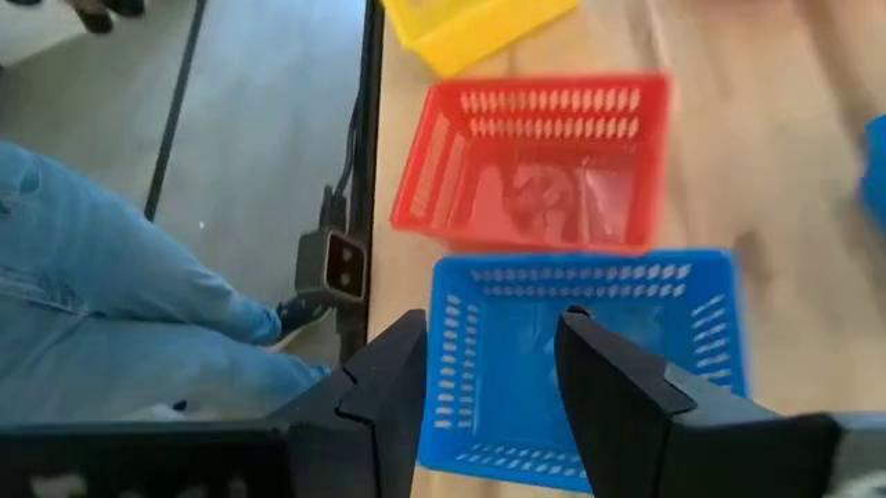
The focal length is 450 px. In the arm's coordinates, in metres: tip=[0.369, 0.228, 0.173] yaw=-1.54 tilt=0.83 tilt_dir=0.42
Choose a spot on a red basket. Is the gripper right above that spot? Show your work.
Red basket: at (533, 165)
Going straight down, the gripper lands at: (585, 391)
Gap right in the image ≈ -0.018 m
Gap up in the image ≈ 0.158 m
Image right, in the arm's axes = (cos(yaw), sin(yaw)) = (cos(-1.54), sin(-1.54)) = (0.031, -1.000)
Image up, in the arm's axes = (-sin(yaw), cos(yaw)) = (1.000, 0.031)
Move = gap right × image right + gap up × image up = -0.018 × (0.031, -1.000) + 0.158 × (1.000, 0.031) = (0.157, 0.023) m
Goal = tip + move = (0.369, 0.228) + (0.157, 0.023) = (0.526, 0.251) m
Distance to move = √(0.157² + 0.023²) = 0.159 m
Lined up (within 0.02 m)? 0.159 ≥ 0.02, so no
